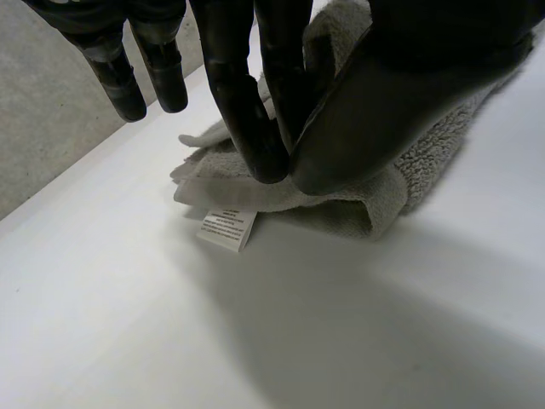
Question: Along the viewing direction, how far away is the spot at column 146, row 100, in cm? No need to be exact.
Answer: Around 66 cm

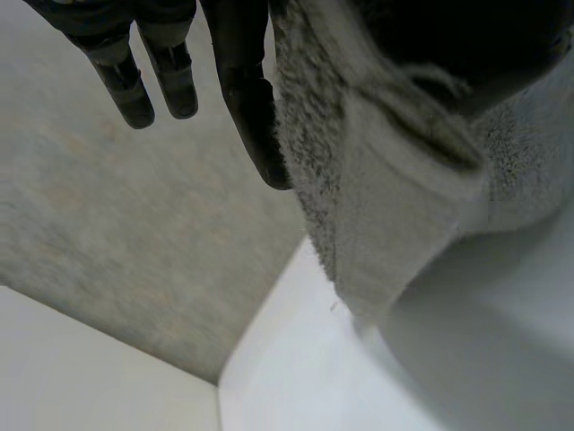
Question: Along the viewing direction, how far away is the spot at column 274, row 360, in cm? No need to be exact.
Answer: Around 52 cm

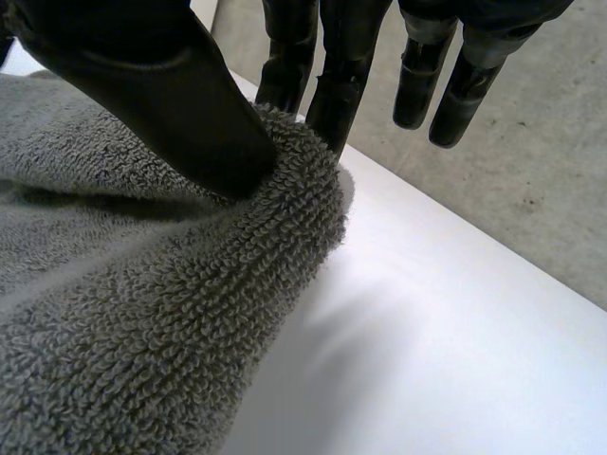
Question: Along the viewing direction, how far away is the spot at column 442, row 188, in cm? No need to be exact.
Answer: Around 63 cm

